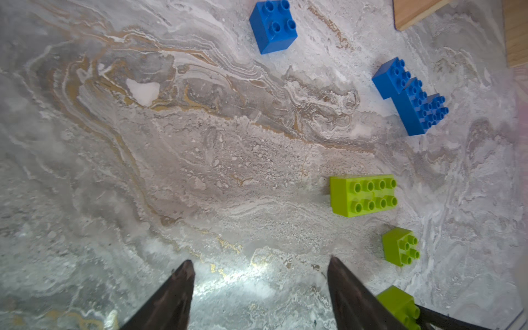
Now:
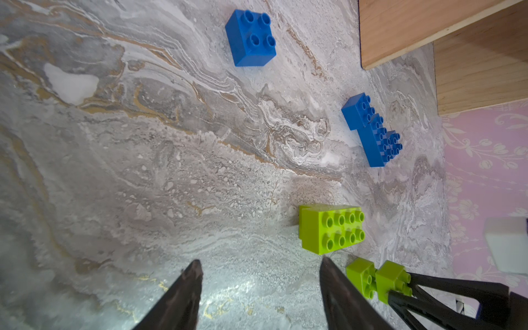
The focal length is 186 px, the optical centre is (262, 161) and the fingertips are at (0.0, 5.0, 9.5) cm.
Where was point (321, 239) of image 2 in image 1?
[350, 204]
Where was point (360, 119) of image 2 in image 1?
[393, 86]
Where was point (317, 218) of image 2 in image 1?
[344, 185]
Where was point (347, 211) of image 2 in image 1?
[377, 178]
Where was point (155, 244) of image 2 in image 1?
[210, 207]
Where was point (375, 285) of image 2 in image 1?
[415, 252]
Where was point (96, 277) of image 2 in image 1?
[174, 228]
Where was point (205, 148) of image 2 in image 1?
[240, 130]
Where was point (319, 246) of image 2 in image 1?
[348, 210]
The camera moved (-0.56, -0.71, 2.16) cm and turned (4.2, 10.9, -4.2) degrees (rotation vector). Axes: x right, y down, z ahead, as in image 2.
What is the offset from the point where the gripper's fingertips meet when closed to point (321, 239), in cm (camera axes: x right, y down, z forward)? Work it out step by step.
Same point in image 1: (350, 204)
Lens distortion: small, but non-square pixels can throw off triangulation
Estimated depth ≈ 14.8 cm
Right of the camera ≈ 4.8 cm
Down from the camera ≈ 5.8 cm
From the fingertips = (right, down, depth) − fingertips = (4.8, 5.8, 14.8) − (0.0, 5.0, 9.5) = (4.8, 0.8, 5.3) cm
If I closed now, would that point be between the fingertips? no
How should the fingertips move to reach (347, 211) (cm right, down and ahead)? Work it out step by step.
Same point in image 1: (377, 178)
Lens distortion: small
Corrected for the turn = (377, 178) rotated by (-4.2, -10.9, 4.2) degrees = (332, 196)
Shift in x = 332 − 347 = -15 px
Pixels from centre = 332 − 262 = 70 px
Depth = (focal length × move right − pixels from centre × move ahead) ÷ shift = (186 × (-0.56) − 70 × 2.16) ÷ (-15) = (-104.16 − 151.2) ÷ (-15) = -255.36 ÷ (-15) = 17.0 cm
Right of the camera ≈ 7.8 cm
Down from the camera ≈ 4.2 cm
From the fingertips = (right, down, depth) − fingertips = (7.8, 4.2, 17.0) − (0.0, 5.0, 9.5) = (7.8, -0.8, 7.5) cm
If I closed now, would that point be between the fingertips? no
